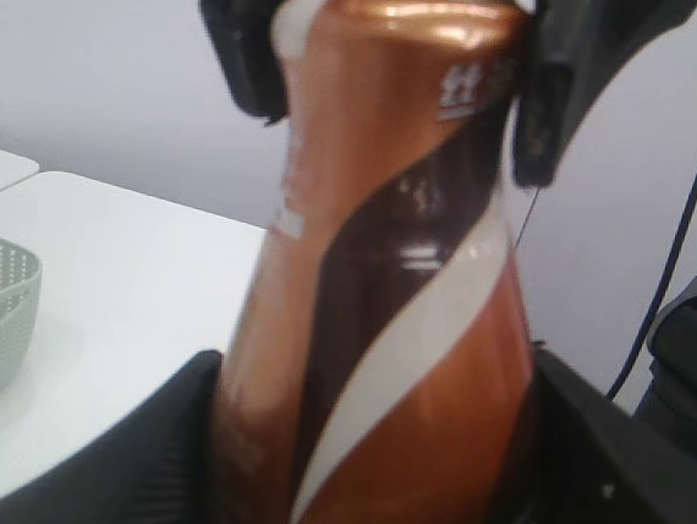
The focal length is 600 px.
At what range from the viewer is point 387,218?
0.09 m

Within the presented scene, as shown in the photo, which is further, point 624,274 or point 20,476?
point 624,274

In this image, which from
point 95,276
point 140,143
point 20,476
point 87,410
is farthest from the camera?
point 140,143

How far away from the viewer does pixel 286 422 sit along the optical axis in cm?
9.1

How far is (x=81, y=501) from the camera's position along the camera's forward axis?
0.07 metres

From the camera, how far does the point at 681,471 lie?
7.8 cm

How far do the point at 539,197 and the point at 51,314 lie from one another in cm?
60.8

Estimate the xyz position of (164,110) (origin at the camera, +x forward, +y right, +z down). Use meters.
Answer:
(0.759, -0.232, -0.191)

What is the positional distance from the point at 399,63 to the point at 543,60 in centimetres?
1.9

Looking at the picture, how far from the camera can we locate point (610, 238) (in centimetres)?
83.6

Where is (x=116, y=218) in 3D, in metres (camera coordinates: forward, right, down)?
(0.699, -0.266, -0.050)

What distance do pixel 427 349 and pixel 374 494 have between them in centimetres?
2.2

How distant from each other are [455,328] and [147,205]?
709 millimetres

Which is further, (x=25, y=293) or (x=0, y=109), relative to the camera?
(x=0, y=109)

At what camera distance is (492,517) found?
9.4 centimetres

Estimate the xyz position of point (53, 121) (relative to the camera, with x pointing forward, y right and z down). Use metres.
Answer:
(0.784, -0.381, -0.181)

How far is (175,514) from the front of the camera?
9.3 cm

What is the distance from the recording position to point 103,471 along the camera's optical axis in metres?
0.08

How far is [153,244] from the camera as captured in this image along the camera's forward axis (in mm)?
669

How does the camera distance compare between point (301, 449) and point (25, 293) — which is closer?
point (301, 449)

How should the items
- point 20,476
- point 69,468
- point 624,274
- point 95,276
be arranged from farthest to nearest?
1. point 624,274
2. point 95,276
3. point 20,476
4. point 69,468

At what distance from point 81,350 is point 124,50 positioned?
398 mm
